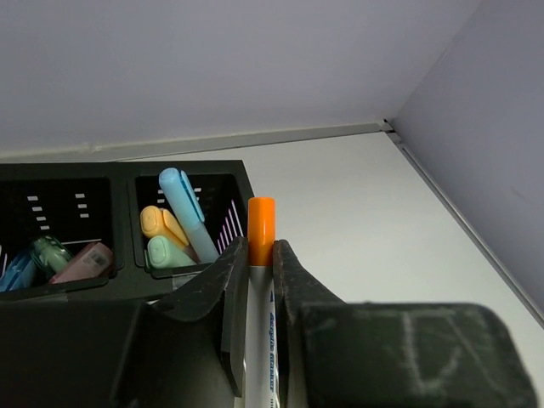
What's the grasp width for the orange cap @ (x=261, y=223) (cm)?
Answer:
1.2 cm
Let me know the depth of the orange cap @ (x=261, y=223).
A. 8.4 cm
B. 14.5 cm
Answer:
B.
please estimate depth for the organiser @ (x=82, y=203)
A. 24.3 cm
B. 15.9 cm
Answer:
A.
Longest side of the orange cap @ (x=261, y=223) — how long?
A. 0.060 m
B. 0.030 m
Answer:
B.
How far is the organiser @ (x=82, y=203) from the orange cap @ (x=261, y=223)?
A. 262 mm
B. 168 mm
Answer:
B.
